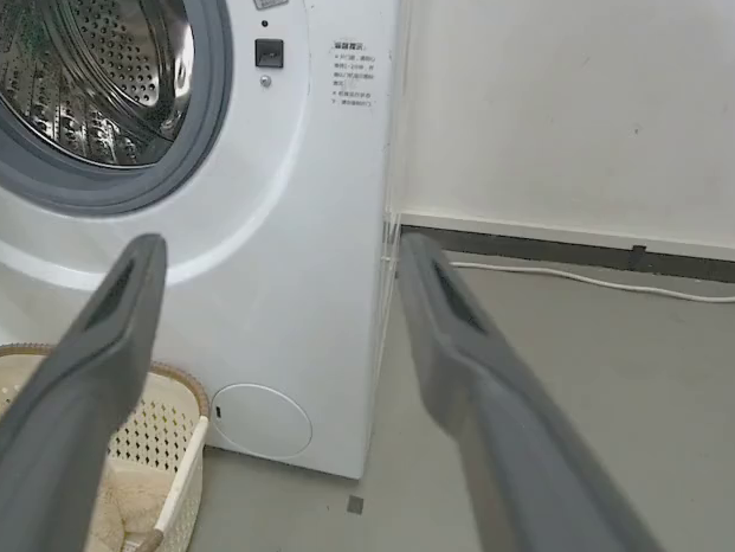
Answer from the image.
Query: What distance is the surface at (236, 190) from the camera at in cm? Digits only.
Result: 49.9
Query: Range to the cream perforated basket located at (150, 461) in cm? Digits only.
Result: 66.1
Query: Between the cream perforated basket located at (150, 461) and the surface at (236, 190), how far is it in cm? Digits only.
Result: 35.8
